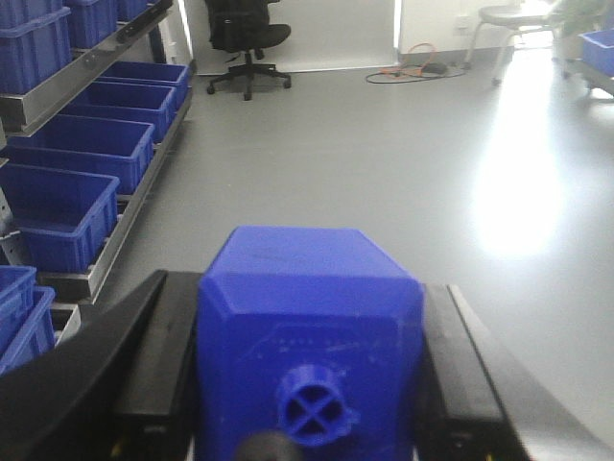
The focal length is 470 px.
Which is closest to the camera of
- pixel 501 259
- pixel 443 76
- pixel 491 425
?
pixel 491 425

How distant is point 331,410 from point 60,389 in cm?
4.3

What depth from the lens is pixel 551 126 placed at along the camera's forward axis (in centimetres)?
258.7

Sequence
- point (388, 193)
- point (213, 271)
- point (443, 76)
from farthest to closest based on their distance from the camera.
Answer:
point (443, 76)
point (388, 193)
point (213, 271)

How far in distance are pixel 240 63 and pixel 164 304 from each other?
12.068ft

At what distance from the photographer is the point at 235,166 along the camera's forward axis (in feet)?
7.994

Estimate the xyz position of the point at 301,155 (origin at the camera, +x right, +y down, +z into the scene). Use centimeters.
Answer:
(3.7, -28.2, 250.7)

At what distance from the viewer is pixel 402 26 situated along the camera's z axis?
11.507 feet

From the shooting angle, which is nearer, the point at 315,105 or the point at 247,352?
the point at 247,352

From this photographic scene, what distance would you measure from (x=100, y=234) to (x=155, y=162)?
2.086 feet

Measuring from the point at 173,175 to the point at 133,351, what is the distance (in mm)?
2378

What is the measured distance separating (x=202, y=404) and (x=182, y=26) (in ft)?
12.547

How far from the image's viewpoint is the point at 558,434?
0.218 ft

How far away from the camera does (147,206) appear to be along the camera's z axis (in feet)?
6.945

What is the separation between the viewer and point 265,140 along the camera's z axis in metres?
2.699

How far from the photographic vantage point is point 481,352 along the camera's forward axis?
0.285 feet

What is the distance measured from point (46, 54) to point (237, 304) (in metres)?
1.348

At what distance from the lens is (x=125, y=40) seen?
1.830 meters

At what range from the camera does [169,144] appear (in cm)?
232.1

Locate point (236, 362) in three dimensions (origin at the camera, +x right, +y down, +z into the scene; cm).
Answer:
(-1.0, 2.7, 8.2)

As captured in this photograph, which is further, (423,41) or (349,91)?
(423,41)

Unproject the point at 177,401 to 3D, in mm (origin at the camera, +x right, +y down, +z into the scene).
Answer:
(-20, 32, 79)
